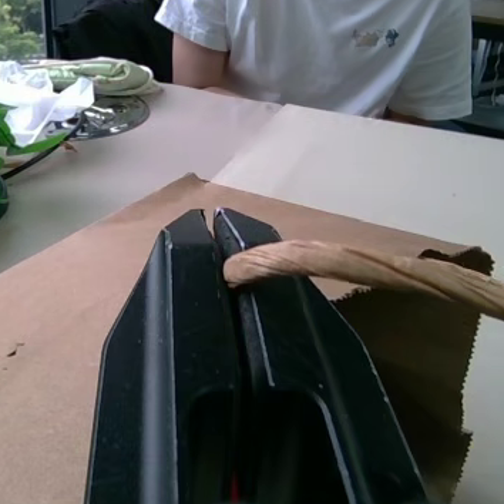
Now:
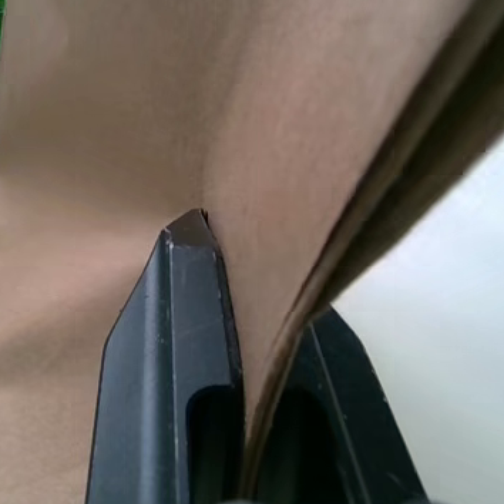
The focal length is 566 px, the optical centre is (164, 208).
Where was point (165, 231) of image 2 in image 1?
on the gripper
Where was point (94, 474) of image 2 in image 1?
on the gripper
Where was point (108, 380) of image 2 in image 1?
on the gripper
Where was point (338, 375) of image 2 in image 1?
on the gripper
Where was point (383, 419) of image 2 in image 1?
on the gripper
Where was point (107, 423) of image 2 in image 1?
on the gripper
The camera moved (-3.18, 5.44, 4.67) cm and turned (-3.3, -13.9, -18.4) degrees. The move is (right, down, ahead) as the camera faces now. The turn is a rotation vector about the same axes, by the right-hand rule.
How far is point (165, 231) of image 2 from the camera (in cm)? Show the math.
Match in image 1: it moves with the camera, so can't triangulate
Depth by eye ≈ 8.1 cm
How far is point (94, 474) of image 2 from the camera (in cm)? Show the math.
Match in image 1: it moves with the camera, so can't triangulate
Depth by eye ≈ 5.9 cm
